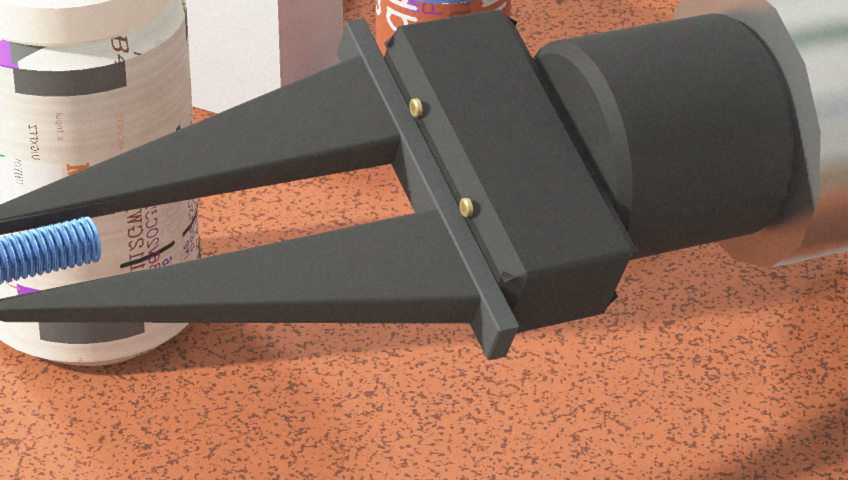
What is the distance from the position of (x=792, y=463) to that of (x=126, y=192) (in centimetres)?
21.2

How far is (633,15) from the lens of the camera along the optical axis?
948mm

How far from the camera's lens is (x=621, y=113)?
2.177 ft

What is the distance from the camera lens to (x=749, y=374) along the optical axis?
764mm

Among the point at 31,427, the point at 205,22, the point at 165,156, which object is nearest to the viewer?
the point at 165,156

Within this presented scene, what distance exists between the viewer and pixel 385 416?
2.451 feet

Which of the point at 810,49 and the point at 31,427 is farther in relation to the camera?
the point at 31,427

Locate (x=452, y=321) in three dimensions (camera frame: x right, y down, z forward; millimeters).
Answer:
(7, 21, 652)

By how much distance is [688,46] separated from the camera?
682mm

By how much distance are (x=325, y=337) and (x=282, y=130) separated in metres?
0.127

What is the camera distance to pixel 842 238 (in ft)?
2.302

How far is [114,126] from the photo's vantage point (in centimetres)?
71.8

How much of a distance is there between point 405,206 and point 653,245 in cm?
17.1

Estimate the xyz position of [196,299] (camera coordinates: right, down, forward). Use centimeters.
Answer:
(-5.6, 1.5, 62.9)

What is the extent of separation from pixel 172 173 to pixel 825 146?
6.76 inches

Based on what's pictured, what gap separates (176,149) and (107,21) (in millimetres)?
63

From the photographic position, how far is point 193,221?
0.764 metres

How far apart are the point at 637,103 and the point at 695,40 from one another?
3.1 cm

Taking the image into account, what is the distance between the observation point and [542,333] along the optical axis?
78.1 cm

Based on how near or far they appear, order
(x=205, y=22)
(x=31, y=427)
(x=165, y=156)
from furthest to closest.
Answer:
1. (x=205, y=22)
2. (x=31, y=427)
3. (x=165, y=156)

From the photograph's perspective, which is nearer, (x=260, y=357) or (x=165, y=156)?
(x=165, y=156)

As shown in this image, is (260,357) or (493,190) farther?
(260,357)

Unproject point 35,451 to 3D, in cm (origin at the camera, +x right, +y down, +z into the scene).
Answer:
(-11.1, 6.0, 73.3)
